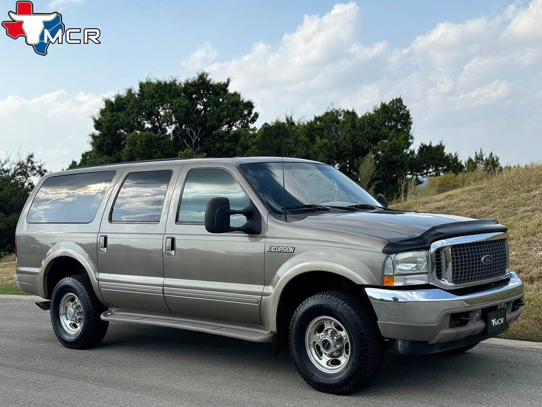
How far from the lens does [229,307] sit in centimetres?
582

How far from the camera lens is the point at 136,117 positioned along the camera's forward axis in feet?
163

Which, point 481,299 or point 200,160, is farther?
point 200,160

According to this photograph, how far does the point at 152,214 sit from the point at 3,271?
1533 centimetres

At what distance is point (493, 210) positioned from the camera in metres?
13.6

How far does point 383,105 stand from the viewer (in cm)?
5916

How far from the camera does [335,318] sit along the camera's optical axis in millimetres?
5145

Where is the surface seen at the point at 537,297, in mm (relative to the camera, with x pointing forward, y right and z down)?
(8078, 3438, 1217)

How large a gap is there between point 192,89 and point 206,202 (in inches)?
1715

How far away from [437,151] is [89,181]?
53043 millimetres

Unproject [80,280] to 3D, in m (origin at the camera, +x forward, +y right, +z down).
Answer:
(7.24, -2.20, 0.88)

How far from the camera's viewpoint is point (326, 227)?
530 cm

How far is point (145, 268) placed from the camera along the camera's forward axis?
21.3 ft

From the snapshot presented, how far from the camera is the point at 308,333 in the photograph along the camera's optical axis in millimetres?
5316

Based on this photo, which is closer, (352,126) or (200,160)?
(200,160)

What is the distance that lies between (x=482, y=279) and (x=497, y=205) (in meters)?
9.20

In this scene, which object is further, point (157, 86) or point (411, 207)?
point (157, 86)

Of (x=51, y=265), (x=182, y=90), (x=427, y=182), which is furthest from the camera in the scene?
(x=182, y=90)

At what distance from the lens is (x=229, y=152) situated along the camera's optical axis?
45844 mm

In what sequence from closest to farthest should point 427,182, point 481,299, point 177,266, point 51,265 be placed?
point 481,299, point 177,266, point 51,265, point 427,182

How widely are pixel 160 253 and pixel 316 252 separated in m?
1.85

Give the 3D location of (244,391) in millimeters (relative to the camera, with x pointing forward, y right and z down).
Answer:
(5348, -226, 1610)

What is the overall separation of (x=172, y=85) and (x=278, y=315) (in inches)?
1769
